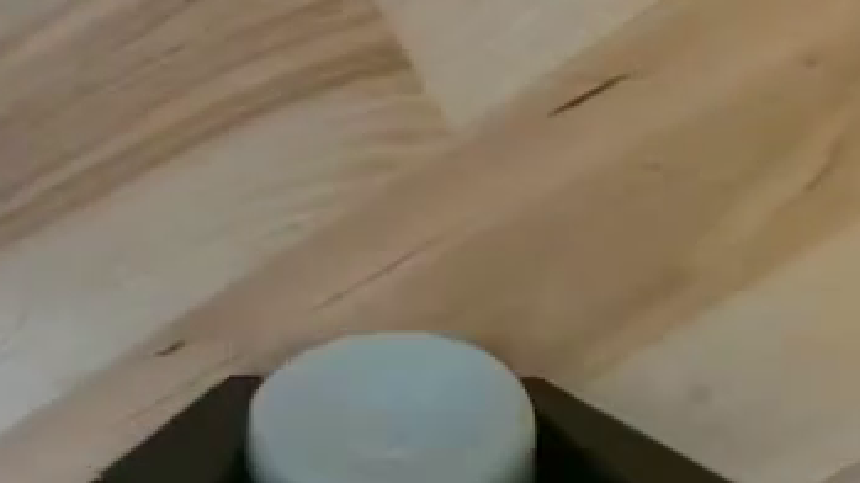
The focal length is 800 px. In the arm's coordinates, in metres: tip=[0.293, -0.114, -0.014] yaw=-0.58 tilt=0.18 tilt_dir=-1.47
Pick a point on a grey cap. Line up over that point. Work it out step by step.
Grey cap: pixel (388, 464)
Spot straight below the gripper: (388, 408)
Gap right in the image ≈ -0.005 m
Gap up in the image ≈ 0.013 m (as if seen from straight overhead; perspective puts the point's pixel below the landing spot)
Image right, in the arm's axes = (cos(yaw), sin(yaw)) = (cos(-0.58), sin(-0.58)) = (0.836, -0.548)
Image up, in the arm's axes = (-sin(yaw), cos(yaw)) = (0.548, 0.836)
Move = gap right × image right + gap up × image up = -0.005 × (0.836, -0.548) + 0.013 × (0.548, 0.836) = (0.003, 0.014) m
Goal = tip + move = (0.293, -0.114) + (0.003, 0.014) = (0.296, -0.100) m
Distance to move = √(0.003² + 0.014²) = 0.014 m
Lined up to begin with (within 0.02 m)? 0.014 < 0.02, so yes
